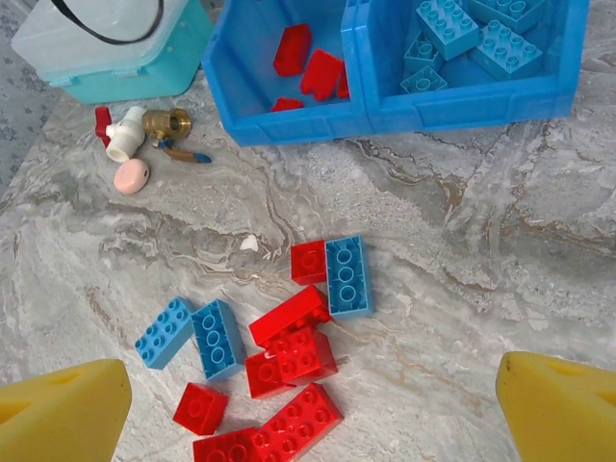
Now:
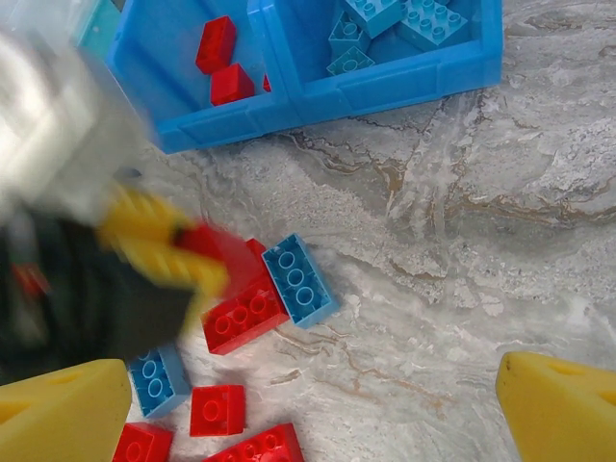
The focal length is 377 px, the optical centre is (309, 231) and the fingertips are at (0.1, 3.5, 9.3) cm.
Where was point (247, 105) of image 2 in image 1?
[325, 112]
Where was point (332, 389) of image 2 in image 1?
[378, 377]
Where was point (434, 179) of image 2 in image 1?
[493, 198]
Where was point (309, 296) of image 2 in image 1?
[351, 295]
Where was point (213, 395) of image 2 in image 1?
[268, 359]
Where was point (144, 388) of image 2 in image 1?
[207, 354]
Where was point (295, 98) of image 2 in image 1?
[372, 111]
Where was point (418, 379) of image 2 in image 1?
[460, 378]
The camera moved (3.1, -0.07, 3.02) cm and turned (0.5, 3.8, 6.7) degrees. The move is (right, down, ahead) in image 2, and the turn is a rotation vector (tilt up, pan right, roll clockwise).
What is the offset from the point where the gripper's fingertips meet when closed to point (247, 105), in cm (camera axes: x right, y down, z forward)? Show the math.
In image 1: (325, 112)
Lens distortion: small
Without the rotation = (325, 112) rotated by (-0.5, -3.8, -6.7) degrees = (286, 116)
Shift in x = 286 - 247 = 39 px
Pixels from centre = 286 - 309 = -23 px
Depth = (focal length × move right - pixels from centre × move ahead) / shift = (377 × 3.1 - (-23) × 3.02) / 39 = (1168.7 - (-69.46)) / 39 = 1238.16 / 39 = 31.7 cm
Right of the camera = (x - centre x) × depth / focal length = (247 - 309) × 31.7 / 377 = -5.2 cm
Down from the camera = (y - centre y) × depth / focal length = (105 - 231) × 31.7 / 377 = -10.6 cm
Offset = (right, down, depth) - fingertips = (-5.2, -10.6, 31.7) - (0.1, 3.5, 9.3) = (-5.3, -14.1, 22.4) cm
If I closed now, would that point be between the fingertips? no
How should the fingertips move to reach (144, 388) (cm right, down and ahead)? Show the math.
In image 1: (207, 354)
Lens distortion: small
Without the rotation = (207, 354) rotated by (-0.5, -3.8, -6.7) degrees = (195, 373)
Shift in x = 195 - 144 = 51 px
Pixels from centre = 195 - 309 = -114 px
Depth = (focal length × move right - pixels from centre × move ahead) / shift = (377 × 3.1 - (-114) × 3.02) / 51 = (1168.7 - (-344.28)) / 51 = 1512.98 / 51 = 29.7 cm
Right of the camera ≈ -13.1 cm
Down from the camera ≈ 12.5 cm
Offset = (right, down, depth) - fingertips = (-13.1, 12.5, 29.7) - (0.1, 3.5, 9.3) = (-13.2, 9.0, 20.4) cm
If I closed now, would that point be between the fingertips? no
